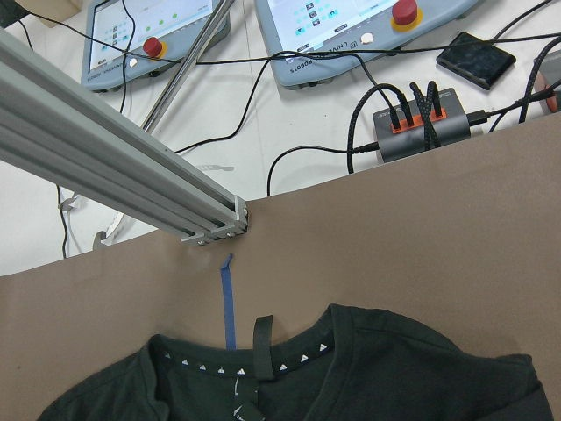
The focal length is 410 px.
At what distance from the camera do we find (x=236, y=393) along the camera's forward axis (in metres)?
0.35

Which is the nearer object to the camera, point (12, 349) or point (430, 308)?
point (430, 308)

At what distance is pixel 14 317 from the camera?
486mm

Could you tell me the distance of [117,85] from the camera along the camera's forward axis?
2.264 feet

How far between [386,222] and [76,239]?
505 millimetres

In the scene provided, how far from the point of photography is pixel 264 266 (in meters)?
0.38

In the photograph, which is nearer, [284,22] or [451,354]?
[451,354]

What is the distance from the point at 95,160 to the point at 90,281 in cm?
25.6

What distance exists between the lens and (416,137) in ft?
1.44

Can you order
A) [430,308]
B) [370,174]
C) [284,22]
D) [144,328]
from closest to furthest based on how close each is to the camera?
[430,308]
[370,174]
[144,328]
[284,22]

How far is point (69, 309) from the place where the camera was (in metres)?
0.46

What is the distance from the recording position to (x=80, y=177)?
0.26 meters

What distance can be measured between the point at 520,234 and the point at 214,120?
439 mm

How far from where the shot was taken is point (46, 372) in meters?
0.44

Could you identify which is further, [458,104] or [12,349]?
[12,349]

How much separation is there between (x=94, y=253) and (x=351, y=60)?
0.39 meters

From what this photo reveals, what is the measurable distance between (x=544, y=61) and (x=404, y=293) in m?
0.30

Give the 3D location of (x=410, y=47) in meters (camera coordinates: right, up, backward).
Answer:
(0.163, 0.203, -0.511)

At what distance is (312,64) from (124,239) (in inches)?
14.38

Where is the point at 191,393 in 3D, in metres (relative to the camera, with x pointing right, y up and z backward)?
(-0.081, -0.167, -0.367)

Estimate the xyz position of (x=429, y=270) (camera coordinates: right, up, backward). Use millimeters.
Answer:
(118, -49, -323)

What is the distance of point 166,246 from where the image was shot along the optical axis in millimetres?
429

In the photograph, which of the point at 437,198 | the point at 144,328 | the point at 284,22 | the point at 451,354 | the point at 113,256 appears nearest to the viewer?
the point at 451,354
